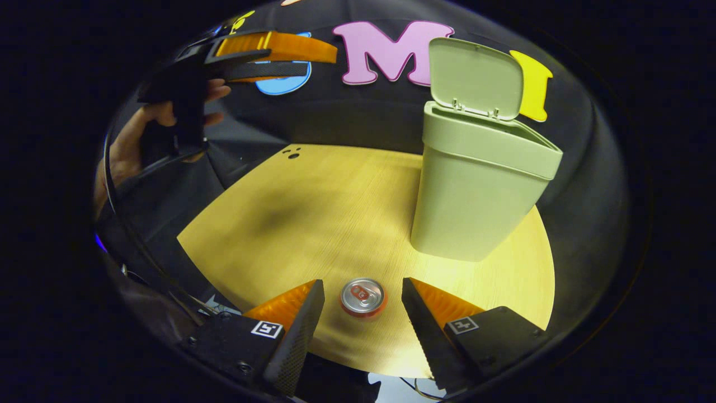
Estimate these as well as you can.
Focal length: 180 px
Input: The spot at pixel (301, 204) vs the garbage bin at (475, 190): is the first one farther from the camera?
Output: Yes.
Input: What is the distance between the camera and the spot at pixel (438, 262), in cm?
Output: It's 30.8 centimeters away.
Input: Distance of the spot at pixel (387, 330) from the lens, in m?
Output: The camera is 0.221 meters from the spot at pixel (387, 330).
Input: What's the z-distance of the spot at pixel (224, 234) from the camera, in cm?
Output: I'd say 41.1 centimeters.
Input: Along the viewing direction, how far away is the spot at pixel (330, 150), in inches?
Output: Around 29.0 inches.
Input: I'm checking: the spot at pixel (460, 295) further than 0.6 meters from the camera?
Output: No.
